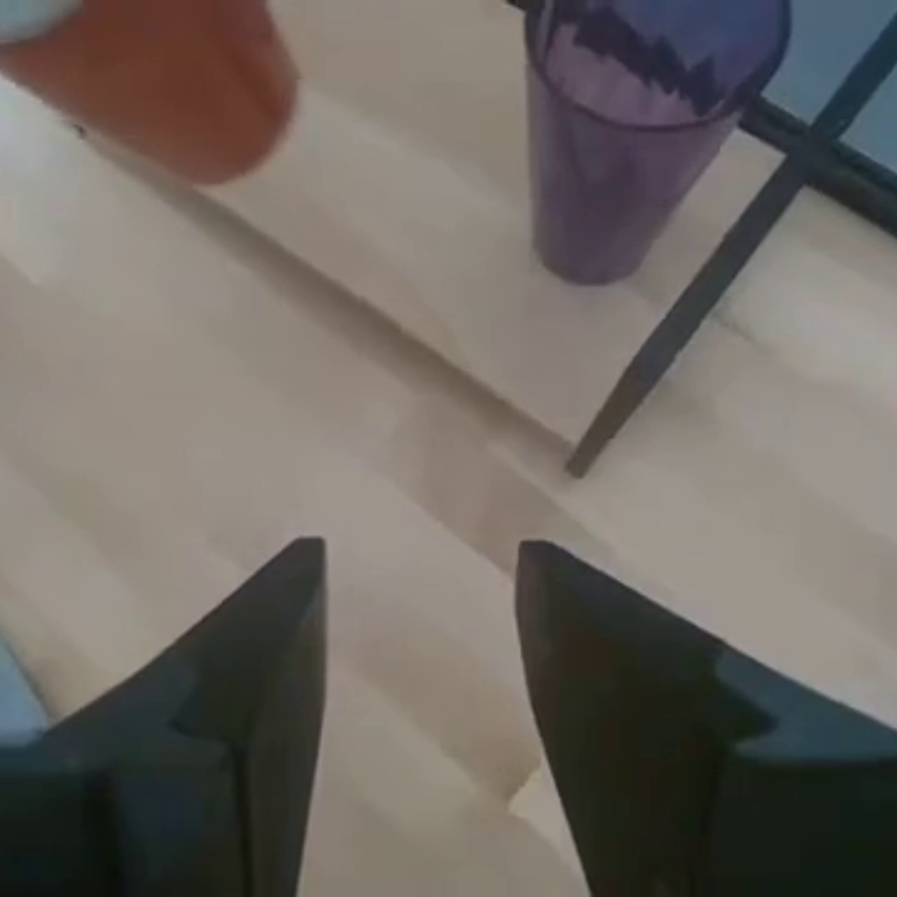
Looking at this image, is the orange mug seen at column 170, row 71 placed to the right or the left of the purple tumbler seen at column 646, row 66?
left
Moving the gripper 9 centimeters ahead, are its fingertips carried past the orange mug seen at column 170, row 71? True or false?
false
